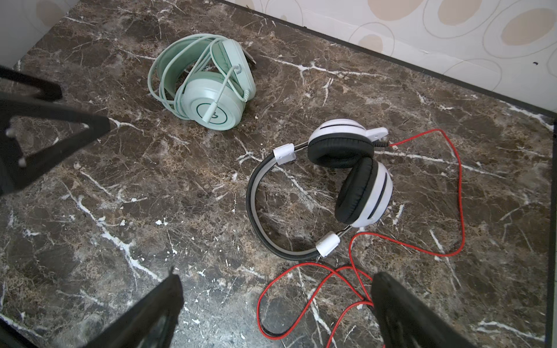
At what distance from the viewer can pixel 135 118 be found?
0.397 metres

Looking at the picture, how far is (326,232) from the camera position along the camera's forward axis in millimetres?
330

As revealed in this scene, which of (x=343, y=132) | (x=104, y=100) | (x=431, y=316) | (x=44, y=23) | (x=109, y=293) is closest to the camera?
(x=431, y=316)

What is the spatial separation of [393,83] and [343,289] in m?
0.388

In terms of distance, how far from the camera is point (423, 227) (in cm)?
33.0

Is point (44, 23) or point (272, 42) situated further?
point (44, 23)

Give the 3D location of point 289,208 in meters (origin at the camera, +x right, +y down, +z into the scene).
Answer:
(0.019, 0.056, 0.342)

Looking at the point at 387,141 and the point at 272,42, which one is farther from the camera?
the point at 272,42

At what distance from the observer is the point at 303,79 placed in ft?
1.369

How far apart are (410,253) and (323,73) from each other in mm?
360

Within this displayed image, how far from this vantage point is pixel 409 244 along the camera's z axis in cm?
31.9

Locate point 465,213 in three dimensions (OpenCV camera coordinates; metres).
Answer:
(0.318, 0.062, 0.335)

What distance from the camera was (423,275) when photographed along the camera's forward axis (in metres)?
0.309

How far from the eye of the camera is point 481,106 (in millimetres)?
392

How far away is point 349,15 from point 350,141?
331 millimetres

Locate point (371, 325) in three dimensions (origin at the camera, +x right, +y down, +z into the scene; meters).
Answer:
(0.137, 0.209, 0.292)

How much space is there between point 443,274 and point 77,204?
2.055ft

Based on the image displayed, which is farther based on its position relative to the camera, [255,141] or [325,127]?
[255,141]

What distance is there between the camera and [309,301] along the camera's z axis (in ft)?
0.983

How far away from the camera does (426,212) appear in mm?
336

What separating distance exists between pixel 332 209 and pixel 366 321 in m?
0.159

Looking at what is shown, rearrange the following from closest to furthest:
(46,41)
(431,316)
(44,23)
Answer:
(431,316)
(46,41)
(44,23)

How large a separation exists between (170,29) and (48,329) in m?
0.574
